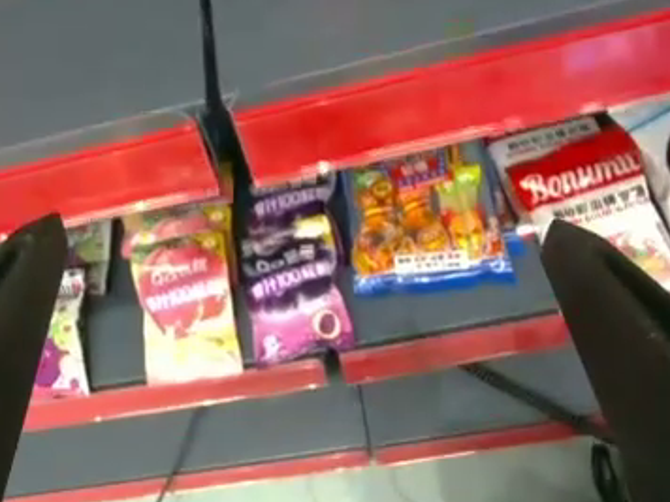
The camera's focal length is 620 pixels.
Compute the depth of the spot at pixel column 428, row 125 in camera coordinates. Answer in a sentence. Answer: The spot at pixel column 428, row 125 appears at a camera distance of 301mm.
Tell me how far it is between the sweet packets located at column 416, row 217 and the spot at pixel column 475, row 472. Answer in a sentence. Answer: The distance separating the sweet packets located at column 416, row 217 and the spot at pixel column 475, row 472 is roughly 538mm.
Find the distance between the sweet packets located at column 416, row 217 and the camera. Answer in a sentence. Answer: From the viewpoint of this photo, the sweet packets located at column 416, row 217 is 670mm away.
